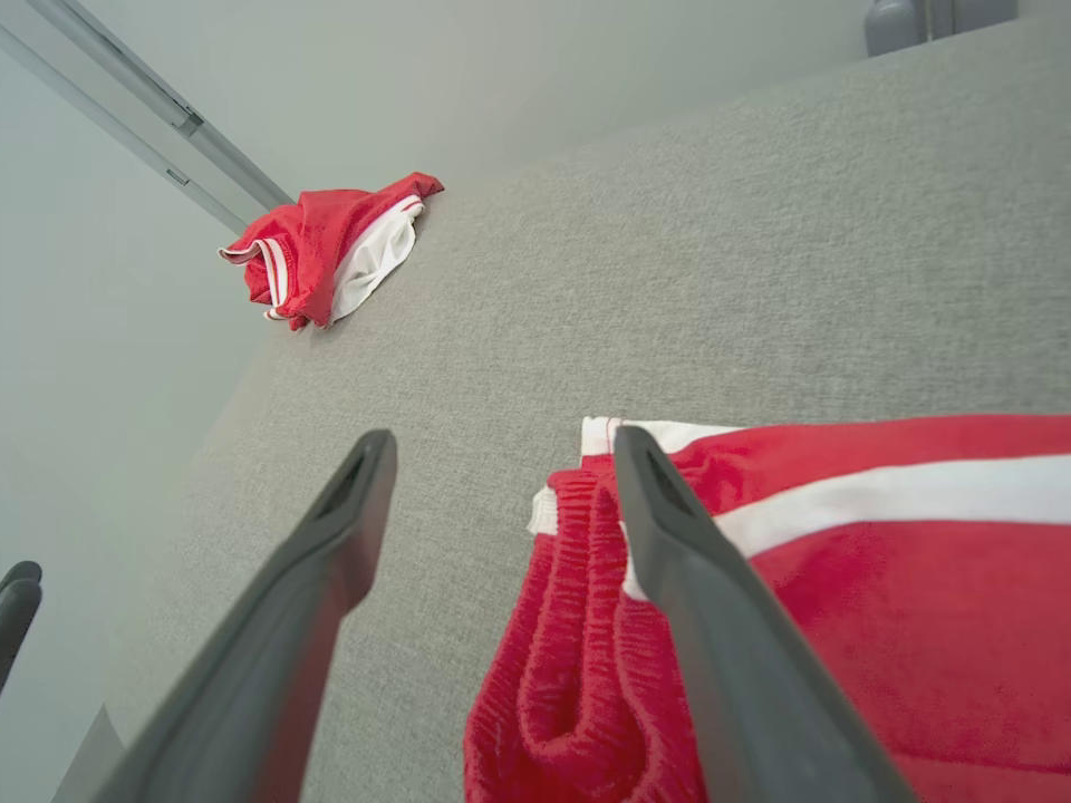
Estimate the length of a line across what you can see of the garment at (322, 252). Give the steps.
Physical size ≈ 19.8 cm
Edges: (252, 300), (433, 178)
Size in the image = √((433 − 252)² + (300 − 178)²) = 218 px
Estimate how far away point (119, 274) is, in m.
0.910
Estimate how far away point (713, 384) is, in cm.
20.8
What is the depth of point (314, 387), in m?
0.412
